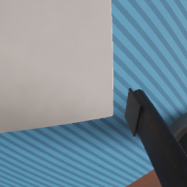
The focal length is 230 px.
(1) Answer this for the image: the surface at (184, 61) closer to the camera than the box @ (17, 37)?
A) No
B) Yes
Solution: A) No
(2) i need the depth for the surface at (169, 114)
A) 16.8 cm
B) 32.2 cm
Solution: B) 32.2 cm
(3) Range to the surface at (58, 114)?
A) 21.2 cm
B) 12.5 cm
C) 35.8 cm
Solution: A) 21.2 cm
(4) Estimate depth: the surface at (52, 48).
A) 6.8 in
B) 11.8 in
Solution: A) 6.8 in
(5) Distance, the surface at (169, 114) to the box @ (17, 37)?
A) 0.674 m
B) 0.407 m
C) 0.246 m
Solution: C) 0.246 m
